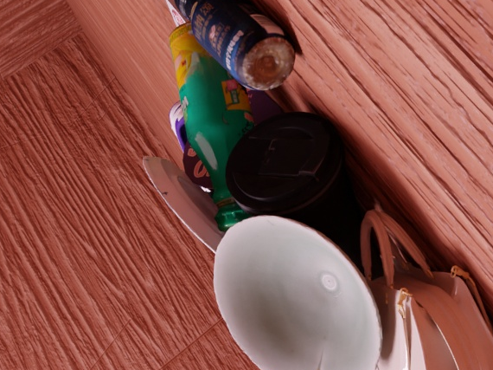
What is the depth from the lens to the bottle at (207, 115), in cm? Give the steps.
Edges: (188, 23), (225, 231)
Actual span parallel to the image plane: about 20.8 cm
Apparent span = sqrt((225 - 188)^2 + (231 - 23)^2) = 211 px
Focal length: about 790 px
Distance from the camera = focal length * actual span / apparent span = 790 * 20.8 / 211 = 77.9 cm
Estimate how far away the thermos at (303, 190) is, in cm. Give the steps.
Edges: (255, 125), (361, 269)
Actual span parallel to the image plane: about 17.0 cm
Apparent span = sqrt((361 - 255)^2 + (269 - 125)^2) = 179 px
Distance from the camera = focal length * actual span / apparent span = 790 * 17.0 / 179 = 75.0 cm
